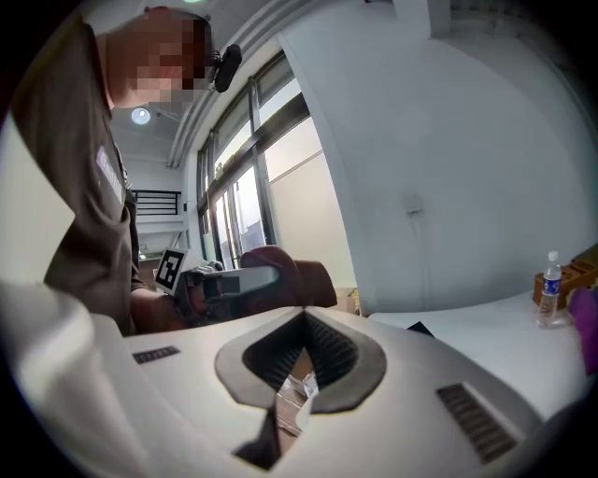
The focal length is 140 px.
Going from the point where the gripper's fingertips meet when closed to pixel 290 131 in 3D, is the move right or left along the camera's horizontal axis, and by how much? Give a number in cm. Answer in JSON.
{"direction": "left", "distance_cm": 11.5}

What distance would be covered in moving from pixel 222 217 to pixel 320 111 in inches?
81.54

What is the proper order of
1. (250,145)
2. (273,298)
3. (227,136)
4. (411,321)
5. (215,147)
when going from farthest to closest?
(215,147)
(227,136)
(250,145)
(411,321)
(273,298)

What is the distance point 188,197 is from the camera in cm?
270.9

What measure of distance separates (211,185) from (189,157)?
1815 millimetres

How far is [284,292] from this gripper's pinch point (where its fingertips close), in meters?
0.05

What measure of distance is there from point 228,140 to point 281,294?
3130mm

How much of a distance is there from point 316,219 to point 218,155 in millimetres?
2736

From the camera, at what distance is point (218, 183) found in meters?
2.02

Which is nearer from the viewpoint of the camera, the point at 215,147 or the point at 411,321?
the point at 411,321

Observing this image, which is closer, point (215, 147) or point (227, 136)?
point (227, 136)

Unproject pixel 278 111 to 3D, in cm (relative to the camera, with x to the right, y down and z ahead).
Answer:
(-24.1, -135.8, 120.3)

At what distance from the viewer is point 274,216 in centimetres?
149.6

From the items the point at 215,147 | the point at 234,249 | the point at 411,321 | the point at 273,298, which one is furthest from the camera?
the point at 215,147

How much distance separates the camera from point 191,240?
8.740ft

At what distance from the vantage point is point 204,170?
2764mm

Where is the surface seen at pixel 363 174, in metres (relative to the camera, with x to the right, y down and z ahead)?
(0.322, -0.334, 0.667)

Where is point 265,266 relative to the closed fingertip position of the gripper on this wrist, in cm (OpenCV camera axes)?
(-3.6, -1.8, 5.9)

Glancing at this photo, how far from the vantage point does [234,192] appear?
76.30 inches

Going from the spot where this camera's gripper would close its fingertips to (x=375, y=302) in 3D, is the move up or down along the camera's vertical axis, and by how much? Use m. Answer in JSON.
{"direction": "down", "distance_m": 0.290}

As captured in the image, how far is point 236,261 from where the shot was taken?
193.5 cm

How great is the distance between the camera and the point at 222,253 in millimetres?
2265

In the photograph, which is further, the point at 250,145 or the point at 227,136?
the point at 227,136

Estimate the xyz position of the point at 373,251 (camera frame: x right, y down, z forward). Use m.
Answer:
(0.365, 0.070, 0.670)

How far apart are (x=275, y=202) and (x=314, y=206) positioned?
0.49 metres

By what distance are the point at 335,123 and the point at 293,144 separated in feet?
2.32

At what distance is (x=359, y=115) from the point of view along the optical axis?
0.62m
